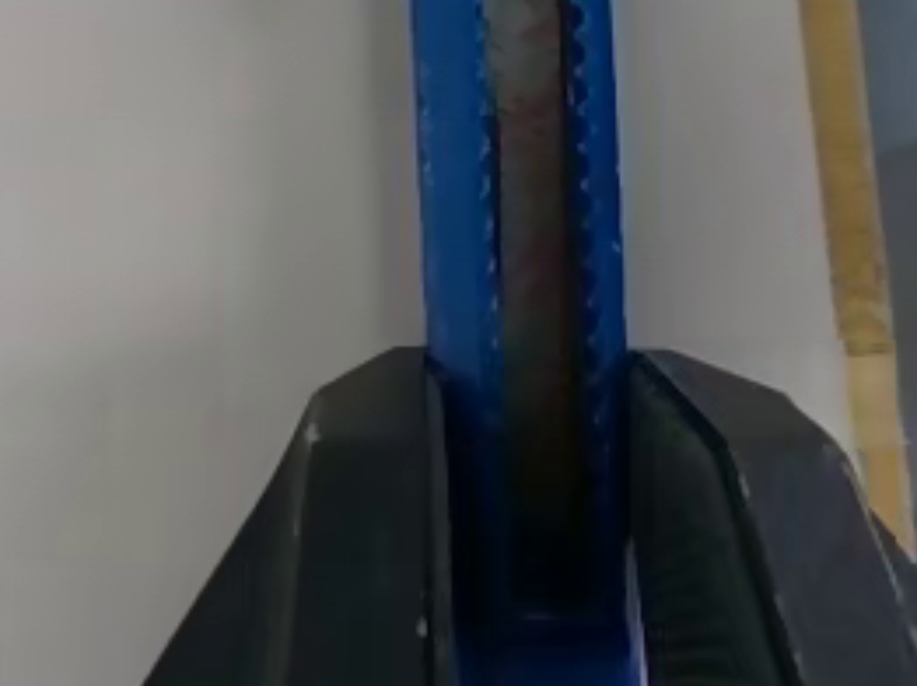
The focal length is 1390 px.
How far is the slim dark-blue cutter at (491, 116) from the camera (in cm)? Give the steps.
Physical size ≈ 1.4 cm
Edges: (418, 120), (614, 111)
Apparent size = √((614 − 418)² + (120 − 111)²) = 196 px
Depth = focal length × physical size ÷ apparent size = 1390 × 1.4 ÷ 196 = 9.9 cm
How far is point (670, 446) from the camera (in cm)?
8.4
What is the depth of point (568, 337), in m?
0.096
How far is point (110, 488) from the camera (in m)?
0.097
